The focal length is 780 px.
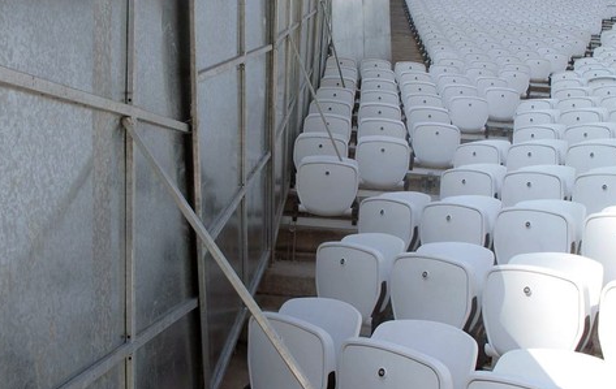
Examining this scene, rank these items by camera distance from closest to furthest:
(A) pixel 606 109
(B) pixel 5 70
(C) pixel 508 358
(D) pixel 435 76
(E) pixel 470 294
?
(B) pixel 5 70, (C) pixel 508 358, (E) pixel 470 294, (A) pixel 606 109, (D) pixel 435 76

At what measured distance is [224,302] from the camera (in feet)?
13.0

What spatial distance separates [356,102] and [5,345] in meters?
8.83

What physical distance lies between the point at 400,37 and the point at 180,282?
47.0ft

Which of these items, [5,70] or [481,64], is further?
[481,64]

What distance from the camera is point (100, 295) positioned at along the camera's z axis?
2.40 m

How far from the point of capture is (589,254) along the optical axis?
4245mm

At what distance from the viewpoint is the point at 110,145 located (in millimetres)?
2414

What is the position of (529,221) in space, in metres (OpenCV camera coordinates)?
(1.26, 0.15, 4.49)

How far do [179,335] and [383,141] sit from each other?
3539 mm

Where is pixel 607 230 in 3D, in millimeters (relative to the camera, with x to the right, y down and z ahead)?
(1575, 191, 4162)

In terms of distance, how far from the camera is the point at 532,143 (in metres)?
6.49

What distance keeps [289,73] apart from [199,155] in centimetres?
335

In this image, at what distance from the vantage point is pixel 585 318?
11.1 feet

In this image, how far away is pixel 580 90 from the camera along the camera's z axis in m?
9.48

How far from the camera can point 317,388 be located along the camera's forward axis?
3.09 metres

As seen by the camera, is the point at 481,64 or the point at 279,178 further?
the point at 481,64

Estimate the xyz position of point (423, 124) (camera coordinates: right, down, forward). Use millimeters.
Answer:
(1056, -642, 7159)

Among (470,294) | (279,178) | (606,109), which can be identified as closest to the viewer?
(470,294)

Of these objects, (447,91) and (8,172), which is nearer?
(8,172)

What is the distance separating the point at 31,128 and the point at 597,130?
6.03 m

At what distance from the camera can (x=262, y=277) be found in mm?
5096

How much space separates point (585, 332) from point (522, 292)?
32cm
